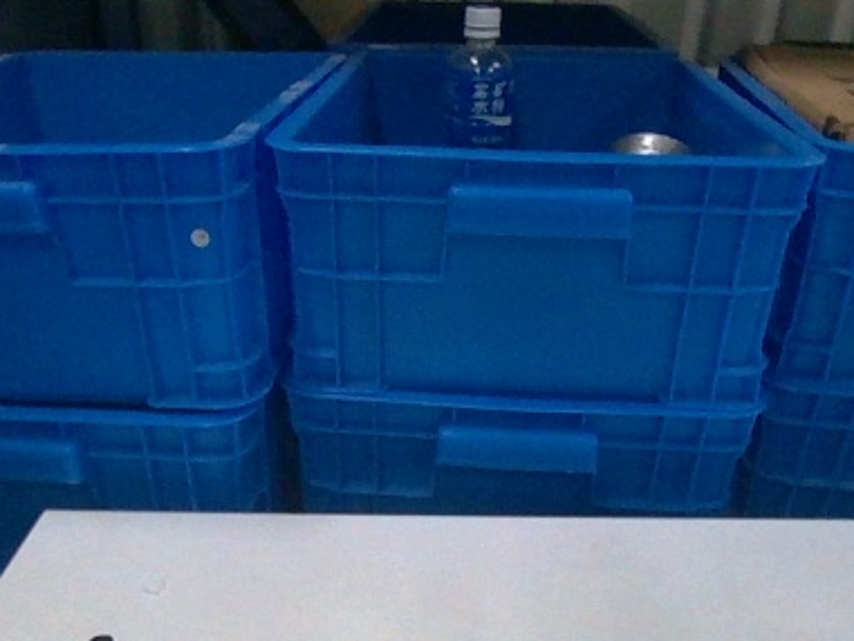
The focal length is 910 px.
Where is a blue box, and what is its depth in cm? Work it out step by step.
Location: (554, 265)
Edges: (290, 215), (789, 231)
Size in the image = √((789 − 290)² + (231 − 215)²) = 499 px
Actual size ≈ 29.3 cm
Distance from the camera = focal length × actual size / size in the image = 910 × 29.3 / 499 = 53.4 cm
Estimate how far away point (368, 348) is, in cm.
58.0
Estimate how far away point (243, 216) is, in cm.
52.2
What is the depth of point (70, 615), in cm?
48.7
